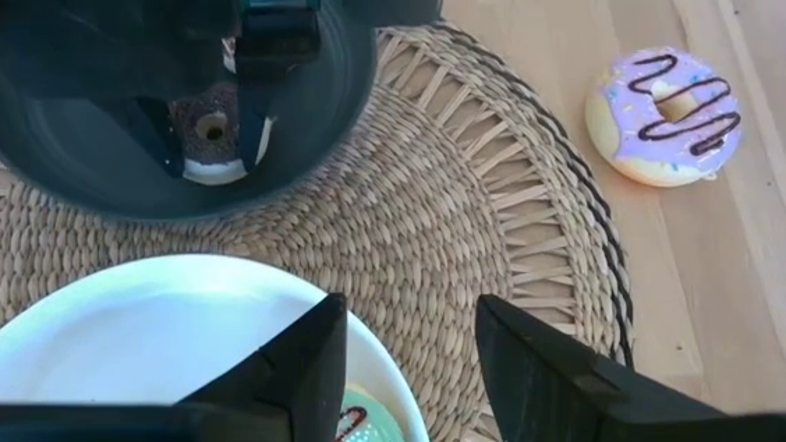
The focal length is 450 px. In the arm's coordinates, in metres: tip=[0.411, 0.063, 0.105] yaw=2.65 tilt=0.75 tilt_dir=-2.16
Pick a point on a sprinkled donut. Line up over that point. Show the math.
Sprinkled donut: at (664, 119)
Spot straight below the gripper: (369, 371)
Offset right in the picture ≈ 0.161 m
Offset up in the picture ≈ 0.135 m
Picture right, in the arm's axes = (cos(yaw), sin(yaw)) = (cos(2.65), sin(2.65)) = (-0.882, 0.472)
Picture up, in the arm's axes = (-sin(yaw), cos(yaw)) = (-0.472, -0.882)
Move = offset right · picture right + offset up · picture up = 0.161 · (-0.882, 0.472) + 0.135 · (-0.472, -0.882) = (-0.206, -0.043) m
Target = tip + move = (0.411, 0.063) + (-0.206, -0.043) = (0.205, 0.020) m
Distance to move = √((-0.206)² + (-0.043)²) = 0.210 m
Already lined up (within 0.02 m)? 0.210 ≥ 0.02, so no
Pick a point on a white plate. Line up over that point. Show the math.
White plate: at (144, 329)
Spot straight below the gripper: (369, 371)
Offset right in the picture ≈ -0.098 m
Offset up in the picture ≈ 0.018 m
Picture right, in the arm's axes = (cos(yaw), sin(yaw)) = (cos(2.65), sin(2.65)) = (-0.882, 0.472)
Picture up, in the arm's axes = (-sin(yaw), cos(yaw)) = (-0.472, -0.882)
Move = offset right · picture right + offset up · picture up = -0.098 · (-0.882, 0.472) + 0.018 · (-0.472, -0.882) = (0.078, -0.062) m
Target = tip + move = (0.411, 0.063) + (0.078, -0.062) = (0.489, 0.001) m
Distance to move = √(0.078² + (-0.062)²) = 0.100 m
Already lined up (within 0.02 m)? 0.100 ≥ 0.02, so no
